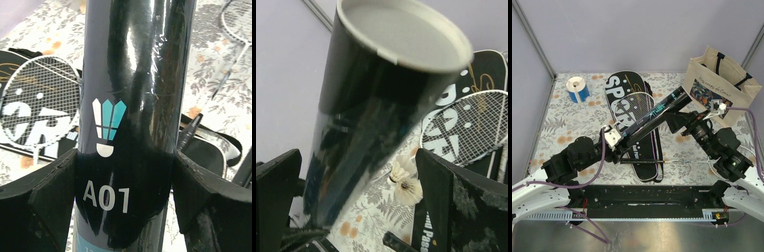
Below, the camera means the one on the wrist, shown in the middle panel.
<question>how far till the fingertips are even with the white-framed racket at pixel (475, 126)
Answer in inches.</question>
<answer>Approx. 9 in.</answer>
<question>What's the left-right separation from the fingertips to the white-framed racket at pixel (475, 126)? Answer in inches.</question>
<answer>For the white-framed racket at pixel (475, 126): 11 in to the right.</answer>
